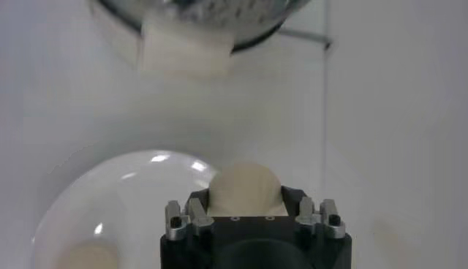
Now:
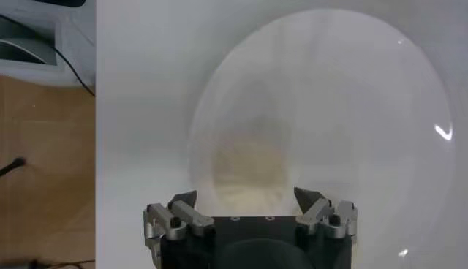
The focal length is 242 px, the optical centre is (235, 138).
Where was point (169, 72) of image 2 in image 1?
[23, 191]
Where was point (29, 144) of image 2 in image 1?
out of view
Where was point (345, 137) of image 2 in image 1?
hidden
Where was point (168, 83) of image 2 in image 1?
[22, 201]
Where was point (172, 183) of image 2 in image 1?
out of view
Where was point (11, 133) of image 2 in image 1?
out of view
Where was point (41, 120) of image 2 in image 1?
out of view
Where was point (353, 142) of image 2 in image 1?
hidden
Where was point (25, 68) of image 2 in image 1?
out of view
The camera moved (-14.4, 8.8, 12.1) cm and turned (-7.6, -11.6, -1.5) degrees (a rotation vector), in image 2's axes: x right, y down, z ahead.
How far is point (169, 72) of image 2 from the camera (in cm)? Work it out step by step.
Same point in image 1: (23, 191)
Lens distortion: small
Without the rotation = (23, 191) rotated by (7.6, 11.6, 1.5) degrees = (99, 149)
Parallax in y = 149 − 72 = 77 px
Pixels from centre = 149 − 138 = 11 px
Depth = (focal length × move down − pixels from centre × move ahead) ÷ parallax = (242 × 8.8 − 11 × 12.1) ÷ 77 = (2129.6 − 133.1) ÷ 77 = 1996.5 ÷ 77 = 25.9 cm
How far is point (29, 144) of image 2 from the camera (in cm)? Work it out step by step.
Same point in image 1: out of view, so can't triangulate
Depth by eye ≈ 95.1 cm
